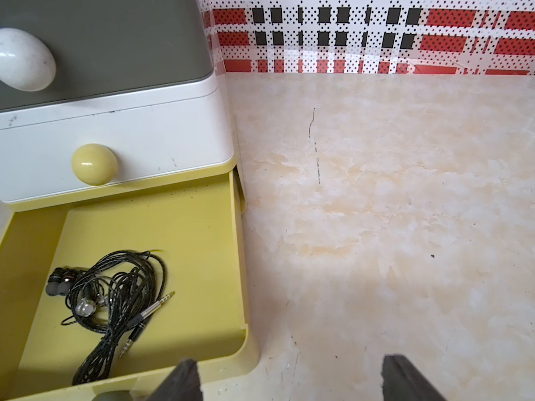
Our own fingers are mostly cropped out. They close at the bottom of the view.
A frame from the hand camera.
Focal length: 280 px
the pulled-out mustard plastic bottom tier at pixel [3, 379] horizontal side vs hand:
Left
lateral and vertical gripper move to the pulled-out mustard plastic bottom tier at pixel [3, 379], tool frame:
Left: 8.8 in; down: 4.5 in
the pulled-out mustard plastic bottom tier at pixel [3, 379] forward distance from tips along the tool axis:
3.1 in
